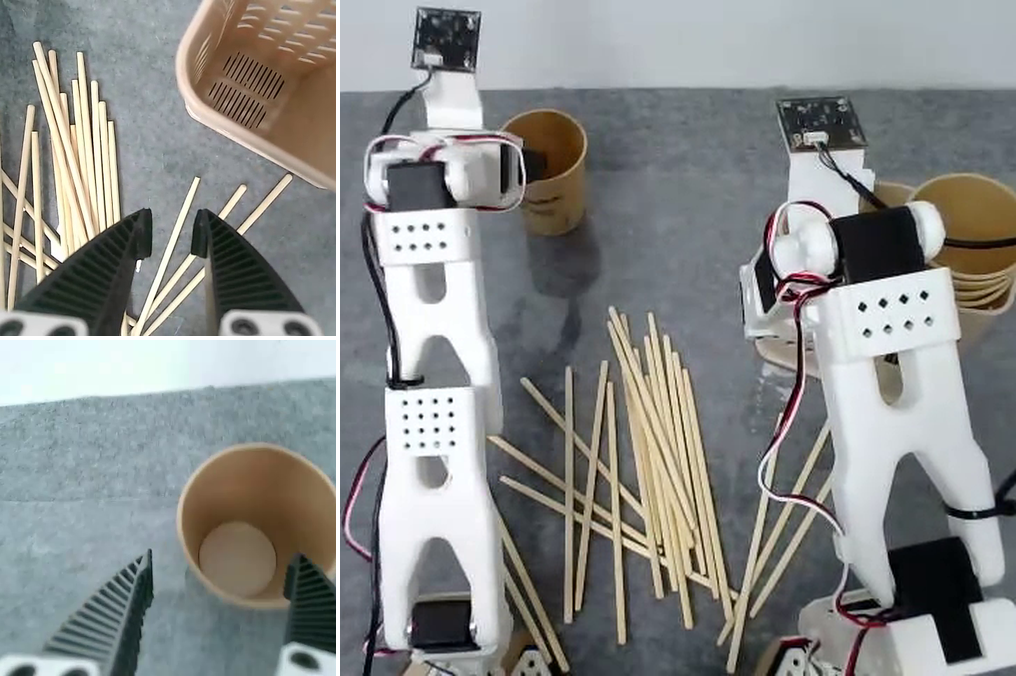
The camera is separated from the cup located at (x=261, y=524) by 22 centimeters.
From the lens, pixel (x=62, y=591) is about 22 centimeters away.
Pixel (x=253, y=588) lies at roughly 21 centimeters from the camera.
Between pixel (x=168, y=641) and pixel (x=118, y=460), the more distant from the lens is pixel (x=118, y=460).
